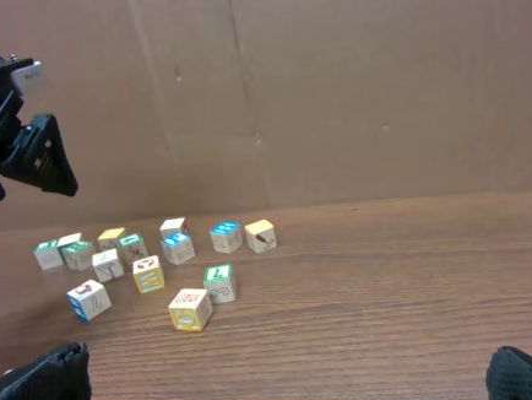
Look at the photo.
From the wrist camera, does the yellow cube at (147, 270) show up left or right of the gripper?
left
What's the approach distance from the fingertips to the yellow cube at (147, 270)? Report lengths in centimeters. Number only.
33.0
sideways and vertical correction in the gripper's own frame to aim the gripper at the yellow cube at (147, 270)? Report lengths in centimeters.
18.0 left, 18.0 down
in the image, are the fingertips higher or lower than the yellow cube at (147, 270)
lower
